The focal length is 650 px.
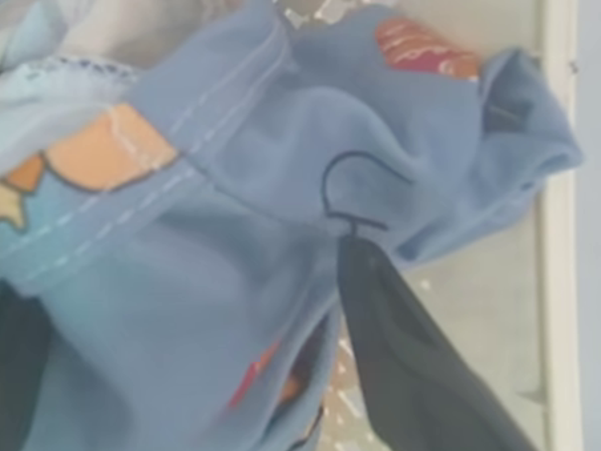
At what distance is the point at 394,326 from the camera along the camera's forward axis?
8.7 centimetres

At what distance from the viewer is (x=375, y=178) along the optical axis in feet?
0.33

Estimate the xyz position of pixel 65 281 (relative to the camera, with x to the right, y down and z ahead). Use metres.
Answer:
(-0.030, 0.007, 0.080)

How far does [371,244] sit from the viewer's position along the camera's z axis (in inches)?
4.04

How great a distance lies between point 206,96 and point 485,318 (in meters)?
0.06

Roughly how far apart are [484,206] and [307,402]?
0.04 metres

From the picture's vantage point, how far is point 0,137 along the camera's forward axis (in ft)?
0.26

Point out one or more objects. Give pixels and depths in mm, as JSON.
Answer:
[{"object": "clothes", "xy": [153, 213], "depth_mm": 83}]

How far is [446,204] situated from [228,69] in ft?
0.13

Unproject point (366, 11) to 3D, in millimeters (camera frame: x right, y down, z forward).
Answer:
(12, -38, 117)

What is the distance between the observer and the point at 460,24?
111mm

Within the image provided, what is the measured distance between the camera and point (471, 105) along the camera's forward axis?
101 mm

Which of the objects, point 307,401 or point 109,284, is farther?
point 307,401

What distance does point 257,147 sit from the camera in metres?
0.09

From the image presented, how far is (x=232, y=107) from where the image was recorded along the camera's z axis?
0.288ft
